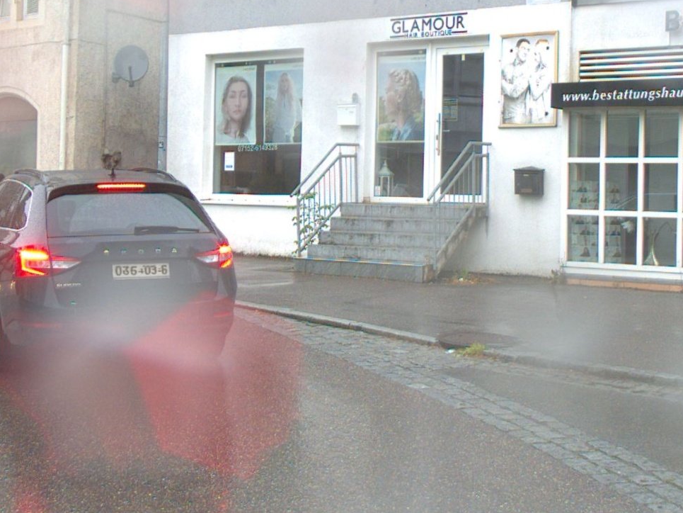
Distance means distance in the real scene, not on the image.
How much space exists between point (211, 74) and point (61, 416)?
12325 millimetres

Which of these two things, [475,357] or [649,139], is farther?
[649,139]

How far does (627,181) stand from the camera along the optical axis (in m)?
15.7

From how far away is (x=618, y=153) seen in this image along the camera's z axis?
15713mm

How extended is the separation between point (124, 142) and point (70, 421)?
15.4m

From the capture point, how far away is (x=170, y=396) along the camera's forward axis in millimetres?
8095

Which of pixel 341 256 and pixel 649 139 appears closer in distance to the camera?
pixel 649 139

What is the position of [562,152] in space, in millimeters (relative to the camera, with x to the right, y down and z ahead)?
(3056, -1366, 15738)

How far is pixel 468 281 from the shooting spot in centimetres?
1520

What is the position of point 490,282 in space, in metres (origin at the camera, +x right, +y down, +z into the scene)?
(1.99, 0.32, 15.19)

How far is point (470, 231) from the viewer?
16.4m

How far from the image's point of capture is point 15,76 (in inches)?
896

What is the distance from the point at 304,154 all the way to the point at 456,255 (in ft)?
10.1

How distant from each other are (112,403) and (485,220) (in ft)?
30.6

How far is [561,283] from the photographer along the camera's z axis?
599 inches

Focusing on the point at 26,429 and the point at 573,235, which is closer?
the point at 26,429

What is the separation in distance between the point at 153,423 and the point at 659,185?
9.43 m

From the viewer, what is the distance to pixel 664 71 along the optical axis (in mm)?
15012

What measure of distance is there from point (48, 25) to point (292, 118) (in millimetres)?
6240

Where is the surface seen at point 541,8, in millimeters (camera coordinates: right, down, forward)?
(2811, -3314, 15830)

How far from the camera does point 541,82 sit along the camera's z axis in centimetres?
1591

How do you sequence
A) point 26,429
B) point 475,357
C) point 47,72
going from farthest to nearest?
point 47,72 → point 475,357 → point 26,429

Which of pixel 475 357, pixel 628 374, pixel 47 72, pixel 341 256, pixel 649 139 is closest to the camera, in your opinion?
pixel 628 374
